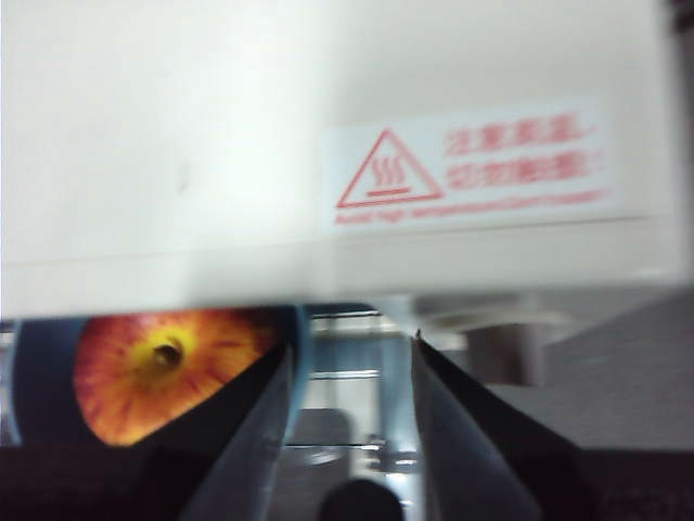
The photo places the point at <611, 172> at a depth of 89 millimetres.
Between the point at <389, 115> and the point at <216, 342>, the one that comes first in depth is the point at <389, 115>.
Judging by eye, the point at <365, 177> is 98 millimetres from the camera.
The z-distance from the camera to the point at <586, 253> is 88 millimetres.
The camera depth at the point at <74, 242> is 110 millimetres.
